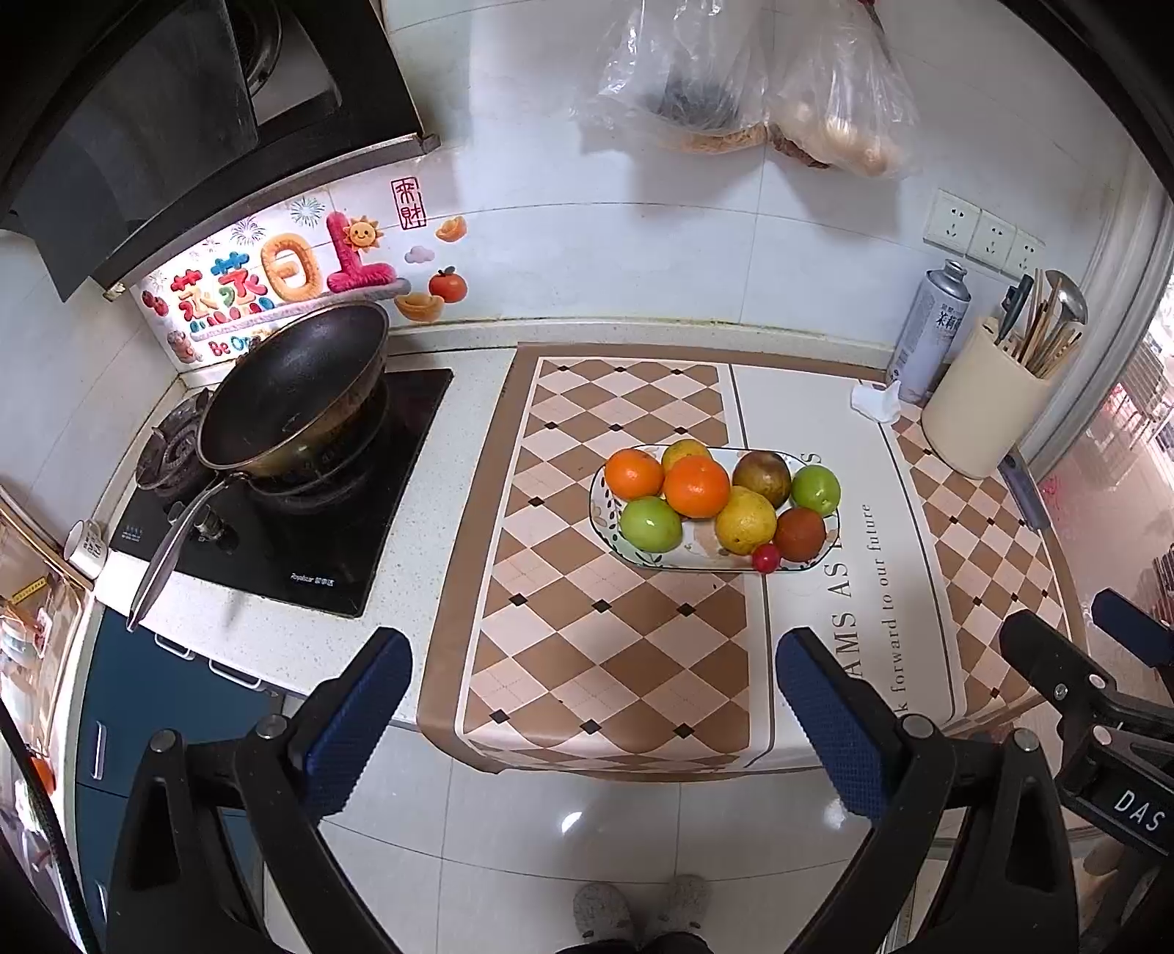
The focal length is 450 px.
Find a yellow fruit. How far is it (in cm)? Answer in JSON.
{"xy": [743, 525], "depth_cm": 40.8}
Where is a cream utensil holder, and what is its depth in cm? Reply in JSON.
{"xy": [976, 428], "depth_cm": 44.5}
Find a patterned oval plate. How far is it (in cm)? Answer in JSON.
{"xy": [698, 551], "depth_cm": 45.3}
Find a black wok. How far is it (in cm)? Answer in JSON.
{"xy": [287, 398], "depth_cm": 54.8}
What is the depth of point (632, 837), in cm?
87.5
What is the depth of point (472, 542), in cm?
48.1
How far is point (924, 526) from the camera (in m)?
0.460
